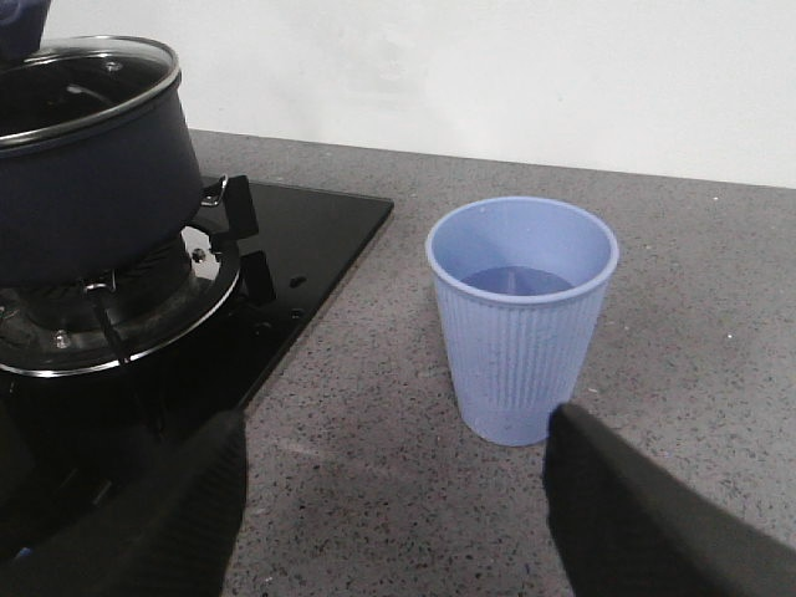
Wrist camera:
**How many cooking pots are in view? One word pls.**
One

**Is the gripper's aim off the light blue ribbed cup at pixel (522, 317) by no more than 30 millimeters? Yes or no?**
no

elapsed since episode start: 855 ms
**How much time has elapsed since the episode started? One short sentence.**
855 ms have elapsed since the episode started.

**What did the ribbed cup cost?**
Can't tell the cup's price from a photo.

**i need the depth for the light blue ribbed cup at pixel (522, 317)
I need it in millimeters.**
approx. 244 millimeters

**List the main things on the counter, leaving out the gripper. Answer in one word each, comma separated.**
cup, pot, stove

